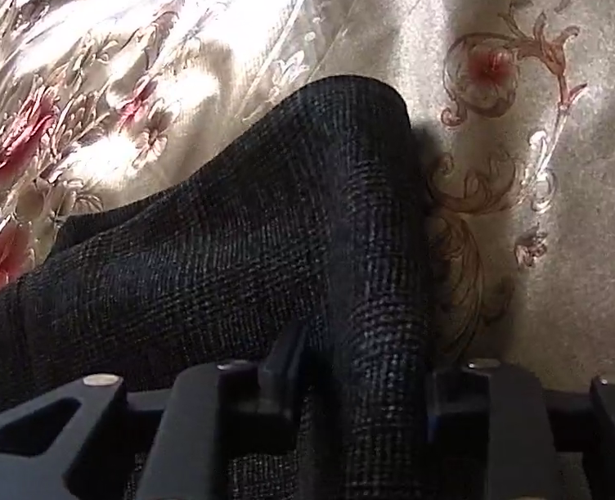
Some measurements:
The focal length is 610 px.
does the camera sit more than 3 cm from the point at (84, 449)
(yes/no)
Yes
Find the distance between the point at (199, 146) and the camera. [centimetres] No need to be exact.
28 cm
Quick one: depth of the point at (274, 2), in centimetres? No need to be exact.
29 cm
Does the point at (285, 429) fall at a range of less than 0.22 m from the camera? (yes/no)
Yes
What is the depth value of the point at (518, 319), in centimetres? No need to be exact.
15 cm
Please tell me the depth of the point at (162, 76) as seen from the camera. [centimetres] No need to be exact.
33 cm
